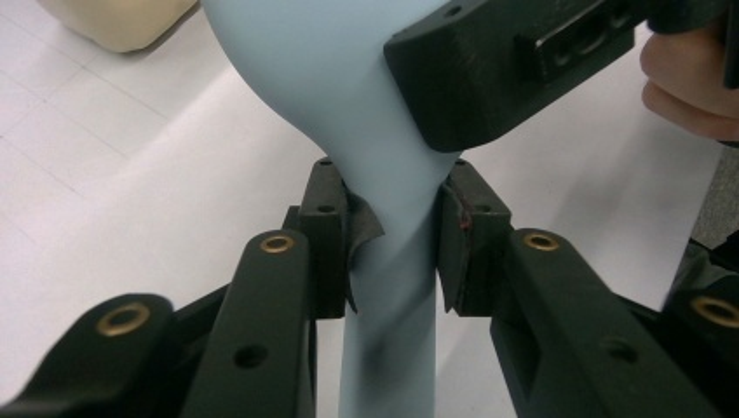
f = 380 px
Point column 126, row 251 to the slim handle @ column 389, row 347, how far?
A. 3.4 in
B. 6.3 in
B
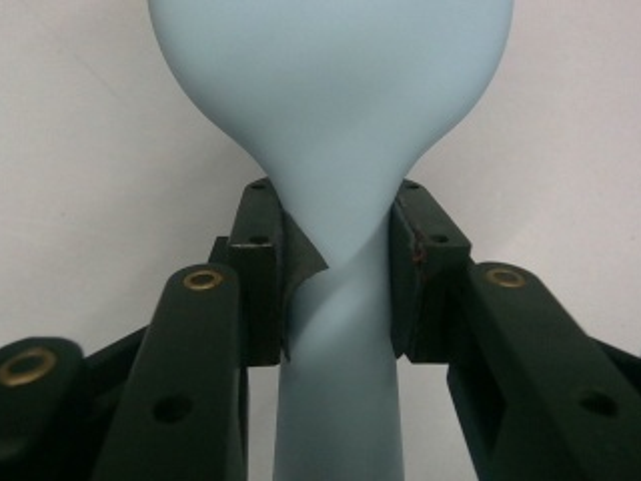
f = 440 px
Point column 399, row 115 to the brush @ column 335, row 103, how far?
0.5 in
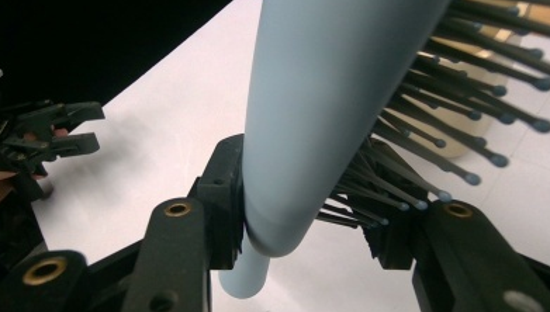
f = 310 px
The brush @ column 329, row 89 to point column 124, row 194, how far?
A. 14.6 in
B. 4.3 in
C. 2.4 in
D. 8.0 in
A
